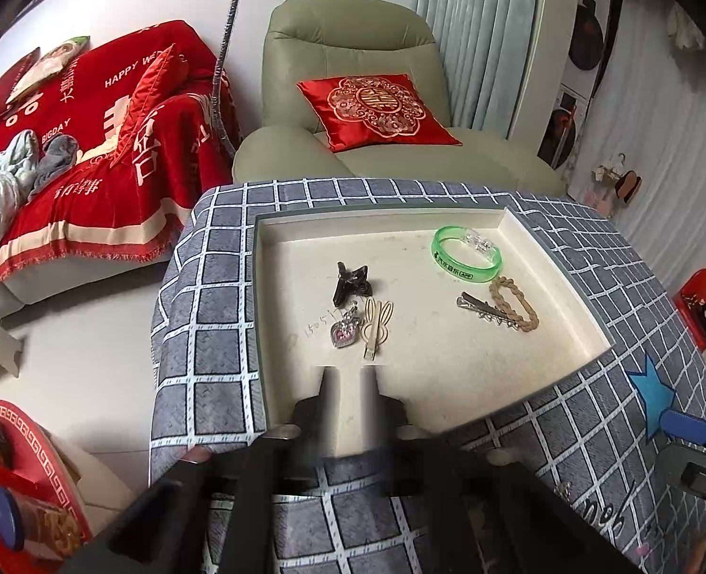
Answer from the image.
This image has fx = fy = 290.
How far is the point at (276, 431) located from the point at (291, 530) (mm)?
around 104 millimeters
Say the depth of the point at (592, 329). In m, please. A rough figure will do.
around 0.21 meters
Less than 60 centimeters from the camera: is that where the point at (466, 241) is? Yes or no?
yes
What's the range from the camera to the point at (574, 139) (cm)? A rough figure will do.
around 146 centimeters
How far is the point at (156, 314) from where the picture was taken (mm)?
around 292 millimeters
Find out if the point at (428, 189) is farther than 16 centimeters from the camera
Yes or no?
yes
